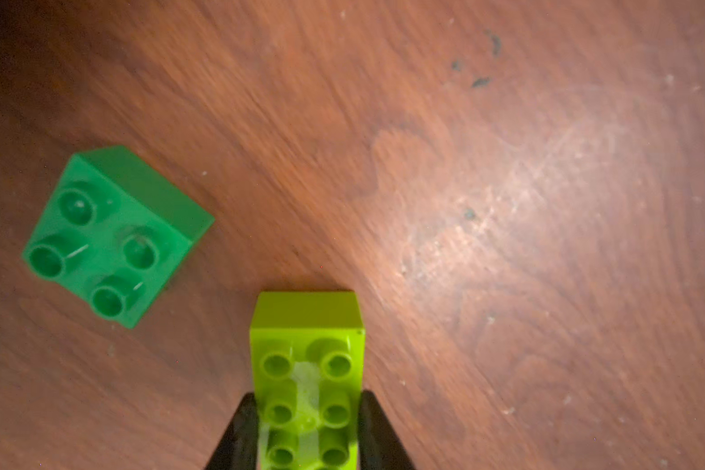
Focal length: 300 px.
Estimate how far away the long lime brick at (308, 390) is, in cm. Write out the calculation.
Physical span ≈ 3.0 cm
Opposite edges: (255, 390), (361, 390)
Apparent span = 361 − 255 = 106 px
Distance = focal length × physical span ÷ apparent span = 300 × 3.0 ÷ 106 = 8.5 cm
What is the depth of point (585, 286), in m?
0.101
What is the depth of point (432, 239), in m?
0.096
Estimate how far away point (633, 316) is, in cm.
10.5
